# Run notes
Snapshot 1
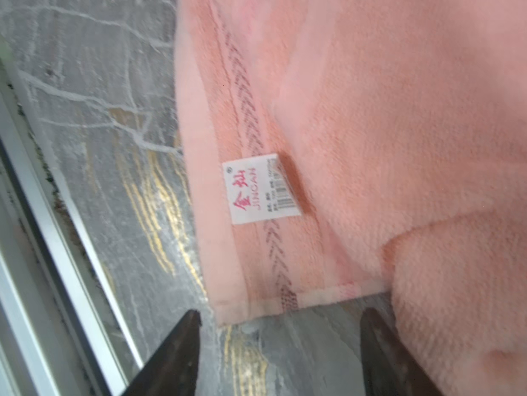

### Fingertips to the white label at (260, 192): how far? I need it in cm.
6

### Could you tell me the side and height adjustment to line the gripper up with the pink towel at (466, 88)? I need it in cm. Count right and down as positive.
[+8, -6]

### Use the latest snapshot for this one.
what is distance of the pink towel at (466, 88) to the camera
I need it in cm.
11

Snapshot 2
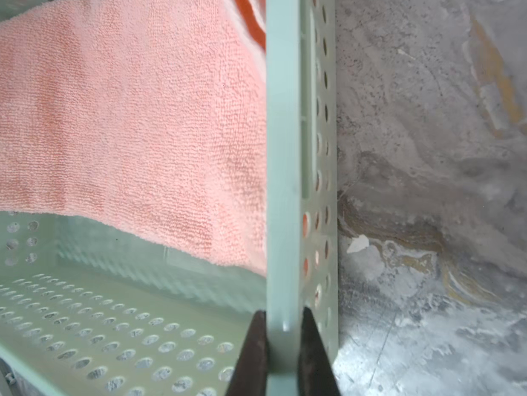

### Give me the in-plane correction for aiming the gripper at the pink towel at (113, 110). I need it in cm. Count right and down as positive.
[-12, -2]

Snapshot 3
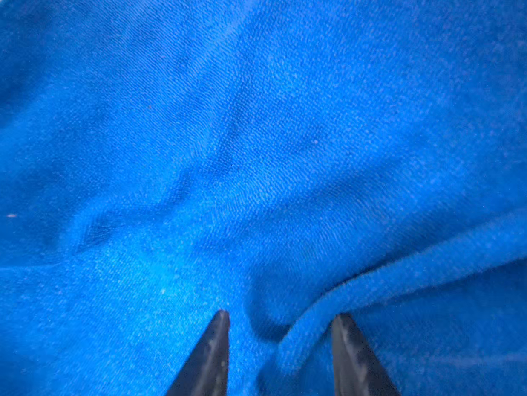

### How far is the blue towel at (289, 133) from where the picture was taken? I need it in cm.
9

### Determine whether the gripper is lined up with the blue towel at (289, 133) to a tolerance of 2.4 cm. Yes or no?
No

